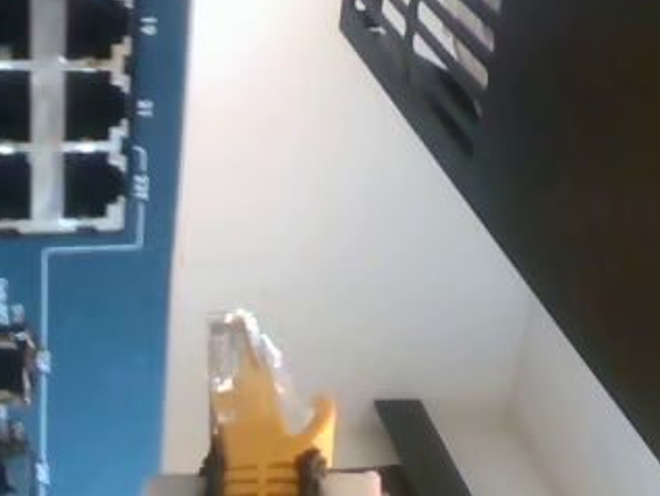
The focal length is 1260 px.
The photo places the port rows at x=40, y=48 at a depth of 0.6 feet.
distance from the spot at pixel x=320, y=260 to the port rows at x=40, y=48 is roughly 9.4 feet
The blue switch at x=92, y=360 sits 0.7 feet from the camera.
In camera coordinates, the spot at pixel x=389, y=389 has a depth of 11.2 feet.
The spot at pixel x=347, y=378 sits 10.9 feet from the camera.
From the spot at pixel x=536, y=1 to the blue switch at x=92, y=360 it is 0.9 feet.
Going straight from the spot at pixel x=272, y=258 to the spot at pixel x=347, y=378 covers 1.6 feet.
